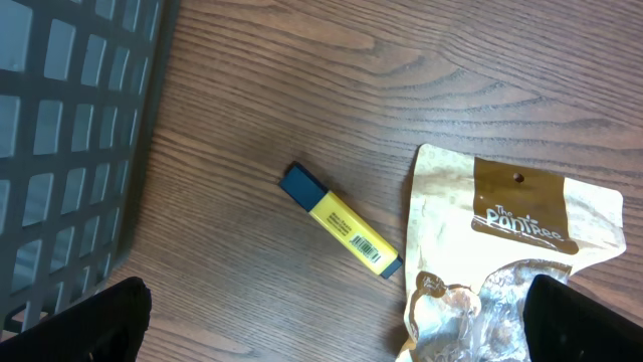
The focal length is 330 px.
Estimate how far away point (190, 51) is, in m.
0.262
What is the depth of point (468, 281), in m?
0.242
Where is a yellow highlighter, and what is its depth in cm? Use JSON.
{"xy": [302, 186], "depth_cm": 25.2}
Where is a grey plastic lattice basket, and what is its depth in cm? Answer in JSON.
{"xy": [83, 48], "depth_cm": 15.9}
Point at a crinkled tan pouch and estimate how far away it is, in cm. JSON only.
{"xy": [512, 222], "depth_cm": 22.5}
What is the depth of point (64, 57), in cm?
14.9
